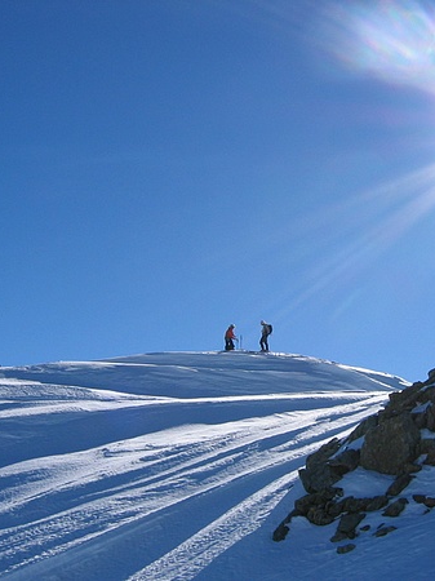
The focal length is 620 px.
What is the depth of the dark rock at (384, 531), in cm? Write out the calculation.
Edge pixels: (374, 533), (396, 528)
Actual size ~ 34.4 cm
Size in the image = sqrt((396 - 374)**2 + (533 - 528)**2) = 23 px
Depth = focal length * actual size / size in the image = 620 * 34.4 / 23 = 927.3 cm
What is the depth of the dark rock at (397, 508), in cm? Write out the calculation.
Edge pixels: (387, 516), (405, 498)
Actual size ~ 40.6 cm
Size in the image = sqrt((405 - 387)**2 + (516 - 498)**2) = 25 px
Depth = focal length * actual size / size in the image = 620 * 40.6 / 25 = 1006.9 cm
